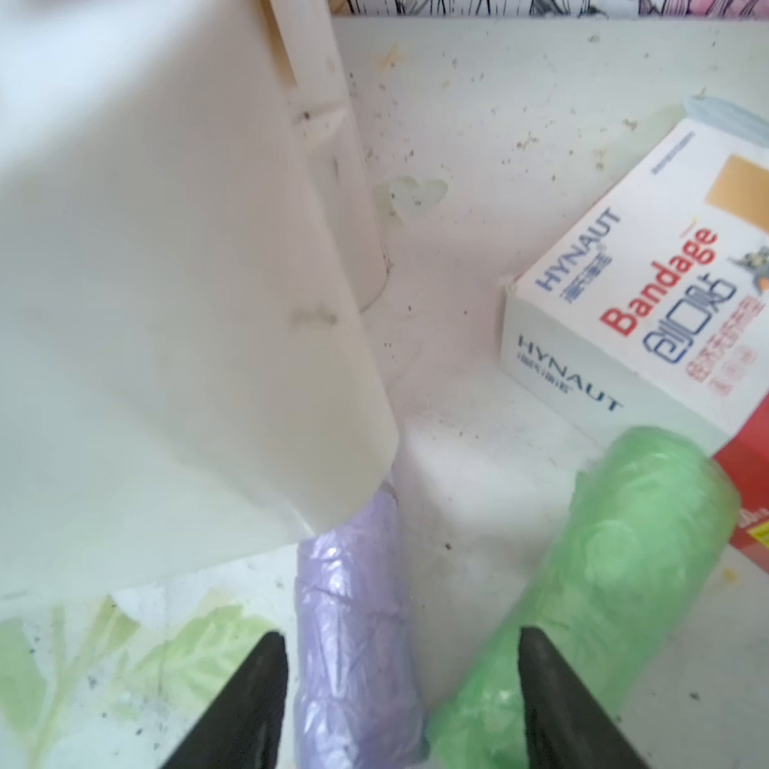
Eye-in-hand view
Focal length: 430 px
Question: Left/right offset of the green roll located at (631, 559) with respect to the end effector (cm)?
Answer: Right 5.9cm.

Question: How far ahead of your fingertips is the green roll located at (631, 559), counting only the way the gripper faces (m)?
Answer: 0.020m.

